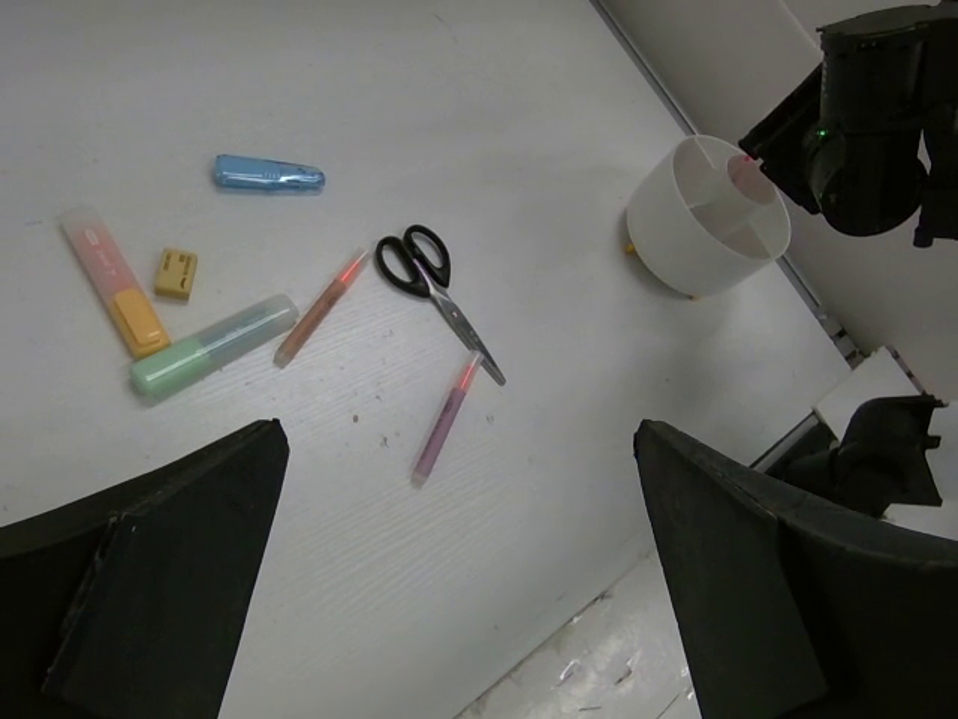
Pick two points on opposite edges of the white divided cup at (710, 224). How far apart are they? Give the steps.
Actual size ≈ 13.9 cm
Endpoints: (654, 168), (756, 270)
Size in pixels = √((756 - 654)² + (270 - 168)²) = 144 px
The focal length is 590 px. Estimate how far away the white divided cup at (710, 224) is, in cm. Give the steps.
Depth = focal length · actual size / size in pixels = 590 · 13.9 / 144 = 57.0 cm
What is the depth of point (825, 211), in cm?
37.5
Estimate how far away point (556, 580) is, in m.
0.440
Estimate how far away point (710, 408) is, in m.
0.576
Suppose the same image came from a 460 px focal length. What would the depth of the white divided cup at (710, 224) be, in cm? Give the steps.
Depth = focal length · actual size / size in pixels = 460 · 13.9 / 144 = 44.4 cm
